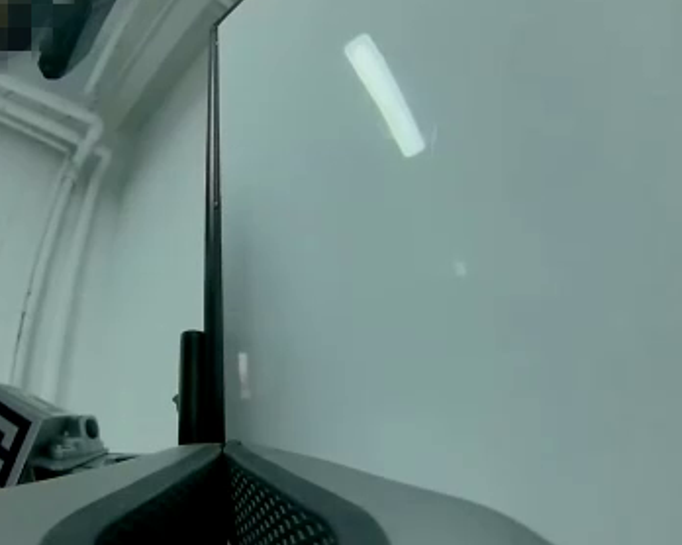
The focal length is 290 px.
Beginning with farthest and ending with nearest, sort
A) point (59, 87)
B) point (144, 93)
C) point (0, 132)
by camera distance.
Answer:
point (144, 93)
point (59, 87)
point (0, 132)

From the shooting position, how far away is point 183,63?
144.9cm

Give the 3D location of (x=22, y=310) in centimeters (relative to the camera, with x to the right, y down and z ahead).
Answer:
(-130.9, 15.1, 76.1)

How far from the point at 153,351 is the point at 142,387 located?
13.0 cm

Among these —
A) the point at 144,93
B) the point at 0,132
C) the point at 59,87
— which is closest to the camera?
the point at 0,132

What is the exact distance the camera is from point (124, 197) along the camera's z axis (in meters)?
1.394

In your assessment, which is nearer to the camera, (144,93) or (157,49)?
(157,49)

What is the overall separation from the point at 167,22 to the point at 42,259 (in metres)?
1.401

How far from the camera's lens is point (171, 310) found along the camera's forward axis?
0.786m

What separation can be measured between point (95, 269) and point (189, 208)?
754 millimetres

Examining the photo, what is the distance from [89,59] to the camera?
1.233 meters

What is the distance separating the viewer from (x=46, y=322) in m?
0.846

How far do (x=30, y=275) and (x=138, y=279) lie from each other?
580mm

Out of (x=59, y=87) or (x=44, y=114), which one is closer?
(x=44, y=114)

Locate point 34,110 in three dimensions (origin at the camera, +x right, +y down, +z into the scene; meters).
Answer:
(-1.452, -0.904, 0.870)

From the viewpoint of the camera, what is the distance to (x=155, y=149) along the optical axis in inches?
51.58

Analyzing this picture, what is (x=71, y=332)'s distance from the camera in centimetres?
93.0

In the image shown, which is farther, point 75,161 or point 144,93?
point 144,93

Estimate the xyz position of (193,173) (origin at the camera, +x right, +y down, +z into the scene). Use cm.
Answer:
(-51.5, -37.6, 96.4)

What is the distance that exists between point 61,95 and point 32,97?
403 millimetres

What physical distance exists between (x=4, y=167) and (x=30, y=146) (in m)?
0.218

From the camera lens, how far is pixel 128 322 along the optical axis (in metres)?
0.918

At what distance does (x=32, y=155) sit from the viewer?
3.133 feet
